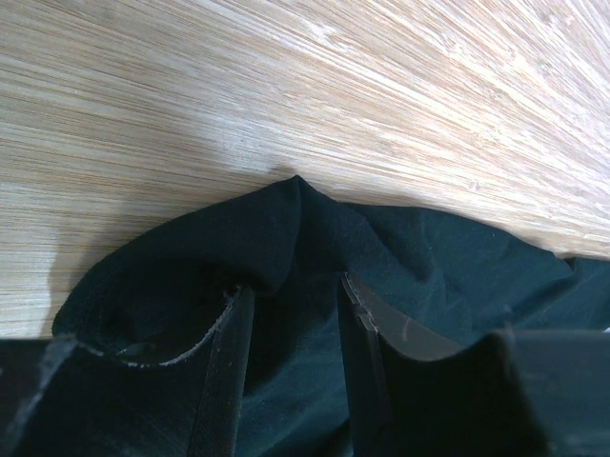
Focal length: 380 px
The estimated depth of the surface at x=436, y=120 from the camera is 168 millimetres.
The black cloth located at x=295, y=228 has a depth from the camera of 150 millimetres.
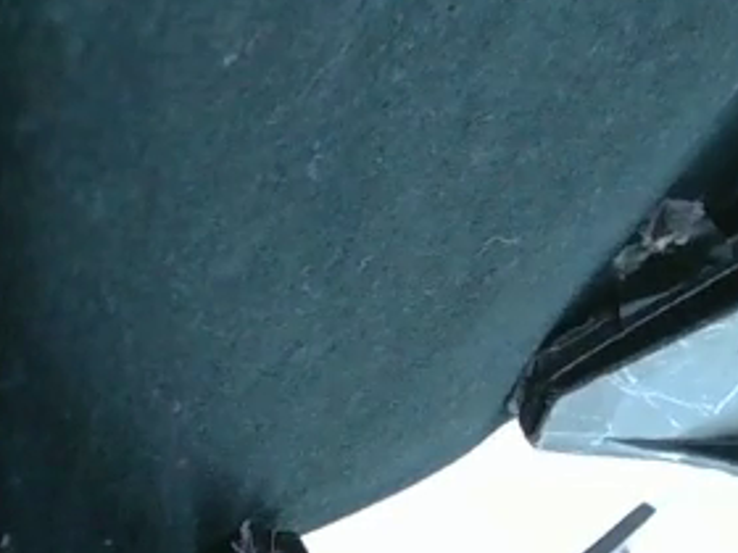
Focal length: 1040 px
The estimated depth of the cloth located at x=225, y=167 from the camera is 87 millimetres.
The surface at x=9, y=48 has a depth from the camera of 61 millimetres.
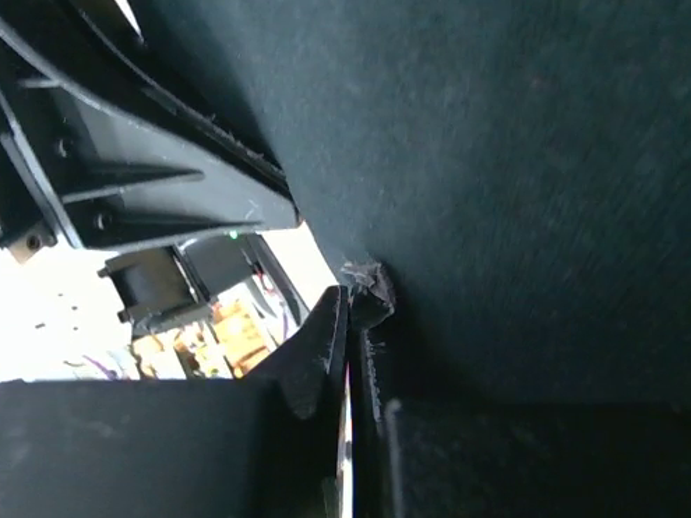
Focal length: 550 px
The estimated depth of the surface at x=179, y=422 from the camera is 35 millimetres.
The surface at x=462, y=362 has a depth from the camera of 122 millimetres.
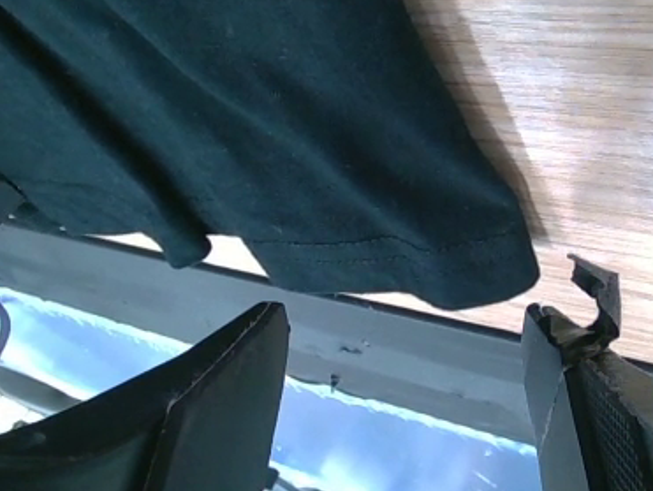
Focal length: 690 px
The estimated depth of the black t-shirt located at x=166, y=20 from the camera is 153 millimetres.
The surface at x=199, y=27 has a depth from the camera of 151 millimetres.
